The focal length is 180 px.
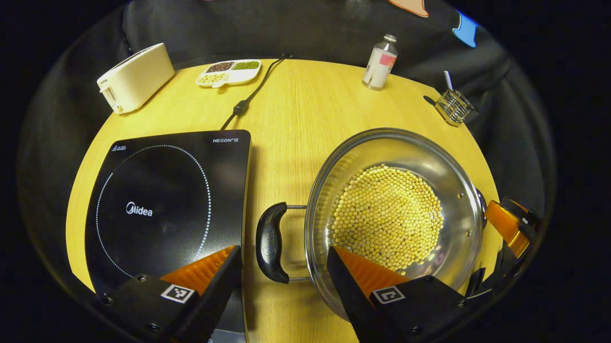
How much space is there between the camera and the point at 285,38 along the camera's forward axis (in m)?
0.396

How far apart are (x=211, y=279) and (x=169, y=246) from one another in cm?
9.5

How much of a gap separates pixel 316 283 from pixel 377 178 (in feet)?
0.574

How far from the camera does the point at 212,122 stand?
0.283 meters

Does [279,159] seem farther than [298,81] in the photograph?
No

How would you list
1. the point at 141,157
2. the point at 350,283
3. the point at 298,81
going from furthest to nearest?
the point at 298,81 → the point at 141,157 → the point at 350,283

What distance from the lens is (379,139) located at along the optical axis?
0.210 meters

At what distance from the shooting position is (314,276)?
126 millimetres

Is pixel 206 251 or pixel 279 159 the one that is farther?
pixel 279 159

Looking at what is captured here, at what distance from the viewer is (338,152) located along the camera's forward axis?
190 millimetres

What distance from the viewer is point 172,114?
287 mm

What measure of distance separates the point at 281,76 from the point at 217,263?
45.0 cm

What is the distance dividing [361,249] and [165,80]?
651 mm

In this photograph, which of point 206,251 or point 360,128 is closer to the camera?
point 206,251

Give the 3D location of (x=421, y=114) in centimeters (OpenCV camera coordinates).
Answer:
(31.0, -16.9, 38.3)

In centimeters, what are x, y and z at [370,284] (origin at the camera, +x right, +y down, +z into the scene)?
(4.2, 7.7, 8.4)

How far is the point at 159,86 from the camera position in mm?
332

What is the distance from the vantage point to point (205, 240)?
14.4 cm

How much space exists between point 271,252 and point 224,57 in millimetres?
607

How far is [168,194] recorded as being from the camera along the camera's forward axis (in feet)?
0.521

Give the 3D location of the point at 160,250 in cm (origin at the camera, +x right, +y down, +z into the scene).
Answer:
(-14.8, 9.4, 12.5)

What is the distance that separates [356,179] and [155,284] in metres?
0.241

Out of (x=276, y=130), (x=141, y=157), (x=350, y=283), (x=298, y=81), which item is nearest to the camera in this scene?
(x=350, y=283)
